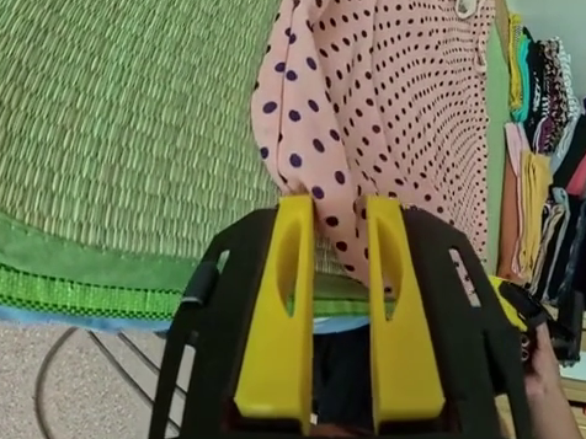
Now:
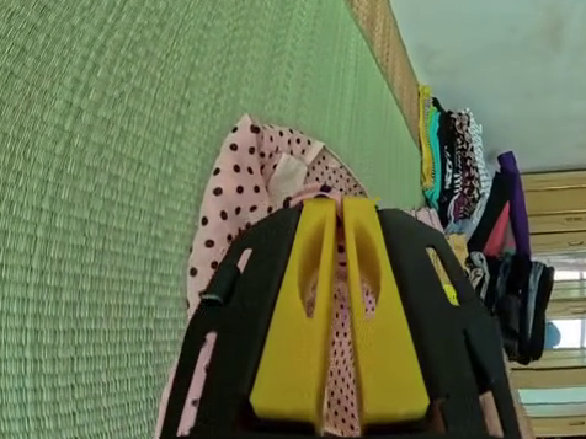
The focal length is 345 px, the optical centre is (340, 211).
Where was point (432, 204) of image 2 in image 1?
[520, 124]
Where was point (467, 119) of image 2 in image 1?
[556, 46]
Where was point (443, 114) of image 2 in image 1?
[533, 43]
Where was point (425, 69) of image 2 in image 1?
out of view
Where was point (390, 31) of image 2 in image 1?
out of view
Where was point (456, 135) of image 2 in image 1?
[545, 61]
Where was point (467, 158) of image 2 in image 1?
[555, 83]
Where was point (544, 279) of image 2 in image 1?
out of view
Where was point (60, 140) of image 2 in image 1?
out of view
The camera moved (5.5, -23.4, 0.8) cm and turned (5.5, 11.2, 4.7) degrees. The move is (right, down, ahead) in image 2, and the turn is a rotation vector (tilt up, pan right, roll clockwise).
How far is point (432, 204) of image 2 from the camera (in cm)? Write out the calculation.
Same point in image 1: (520, 124)
Lens distortion: too large to triangulate
Depth ≈ 139.5 cm
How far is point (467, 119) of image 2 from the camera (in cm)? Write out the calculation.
Same point in image 1: (556, 46)
Lens distortion: too large to triangulate
Depth ≈ 136.5 cm
